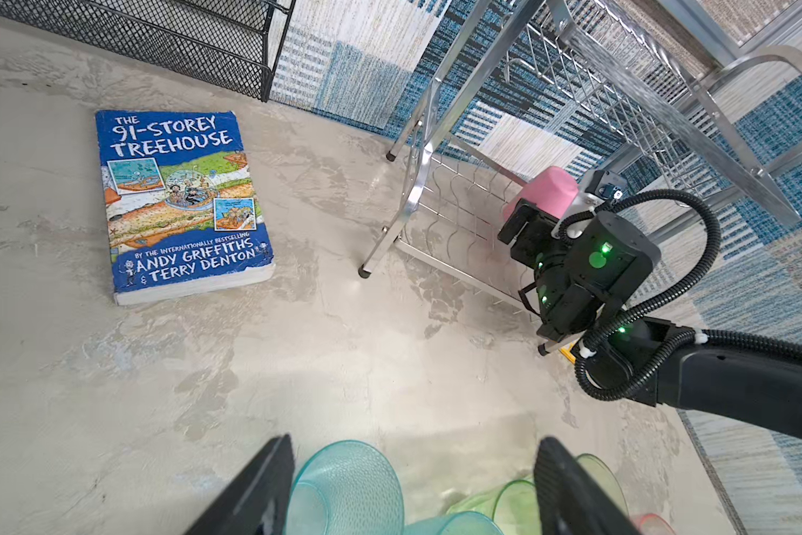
Prompt: If a pan meant to centre the book went the right way but far too far, which edge of the view would the book drift toward, left or right?
Response: Right

Prompt: Does the book come after or before the image centre in a right-to-left scan?
Response: After

